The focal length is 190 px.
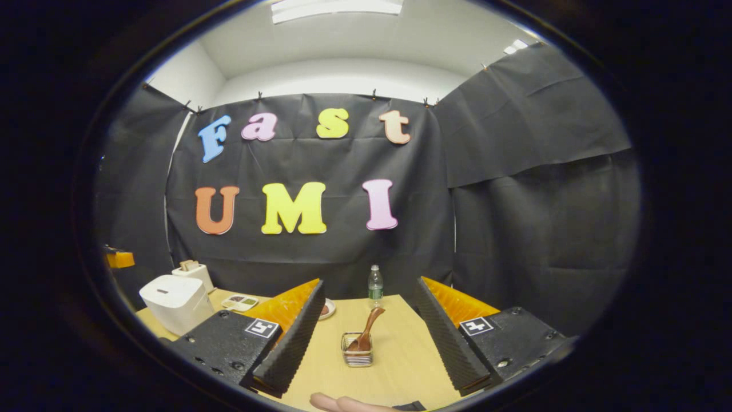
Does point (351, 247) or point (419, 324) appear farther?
point (351, 247)

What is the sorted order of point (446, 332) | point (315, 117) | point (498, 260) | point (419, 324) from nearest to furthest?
1. point (446, 332)
2. point (419, 324)
3. point (498, 260)
4. point (315, 117)

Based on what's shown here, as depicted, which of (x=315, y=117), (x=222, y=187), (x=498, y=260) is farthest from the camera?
(x=315, y=117)

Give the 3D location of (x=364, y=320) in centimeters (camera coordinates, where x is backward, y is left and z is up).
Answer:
(-57.4, 0.5, -47.0)

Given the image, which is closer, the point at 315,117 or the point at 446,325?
the point at 446,325

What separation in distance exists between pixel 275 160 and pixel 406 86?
121.4 cm

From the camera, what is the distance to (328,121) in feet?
3.21

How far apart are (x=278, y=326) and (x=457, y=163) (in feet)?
3.78

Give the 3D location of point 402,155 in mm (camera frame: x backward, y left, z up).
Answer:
(-1029, -215, 366)

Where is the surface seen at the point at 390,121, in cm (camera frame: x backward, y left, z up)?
(-104.6, -15.6, 64.6)

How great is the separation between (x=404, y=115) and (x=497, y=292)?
132.7 centimetres

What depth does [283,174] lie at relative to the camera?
35.66 inches

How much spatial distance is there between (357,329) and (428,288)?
565 mm

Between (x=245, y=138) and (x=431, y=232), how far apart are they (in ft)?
4.19

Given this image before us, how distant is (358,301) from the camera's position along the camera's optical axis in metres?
0.75

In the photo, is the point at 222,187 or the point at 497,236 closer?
the point at 497,236

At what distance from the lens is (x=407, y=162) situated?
1.02 m

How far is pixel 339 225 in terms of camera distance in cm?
94.0

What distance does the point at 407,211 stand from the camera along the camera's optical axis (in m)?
1.01

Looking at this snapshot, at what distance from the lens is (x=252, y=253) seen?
0.81 metres

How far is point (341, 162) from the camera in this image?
0.99 meters

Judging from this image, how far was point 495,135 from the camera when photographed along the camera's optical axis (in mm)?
682

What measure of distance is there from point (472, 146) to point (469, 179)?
0.22 metres
